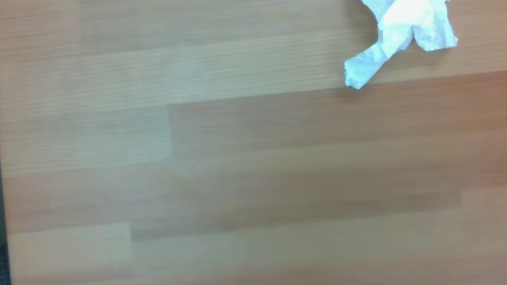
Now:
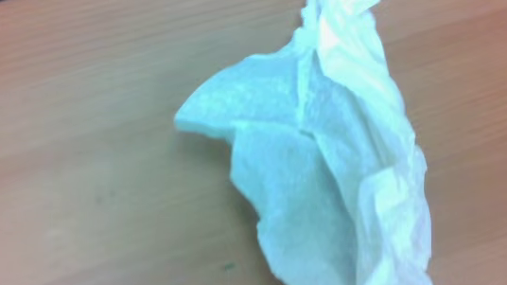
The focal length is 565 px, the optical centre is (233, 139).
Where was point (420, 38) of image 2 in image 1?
out of view
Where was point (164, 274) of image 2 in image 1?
out of view
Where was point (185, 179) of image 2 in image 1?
out of view
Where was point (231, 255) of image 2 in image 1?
out of view
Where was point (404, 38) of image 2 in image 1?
out of view
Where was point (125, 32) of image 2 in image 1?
out of view
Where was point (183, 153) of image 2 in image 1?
out of view
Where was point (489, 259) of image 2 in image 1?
[485, 23]
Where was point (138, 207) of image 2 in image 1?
out of view
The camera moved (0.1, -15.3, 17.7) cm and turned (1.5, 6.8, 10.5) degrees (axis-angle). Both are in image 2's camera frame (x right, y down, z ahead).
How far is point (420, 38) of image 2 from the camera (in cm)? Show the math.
Same point in image 1: out of view, so can't triangulate
Depth: about 26.1 cm
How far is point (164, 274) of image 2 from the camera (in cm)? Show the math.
Same point in image 1: out of view, so can't triangulate
Depth: about 24.0 cm
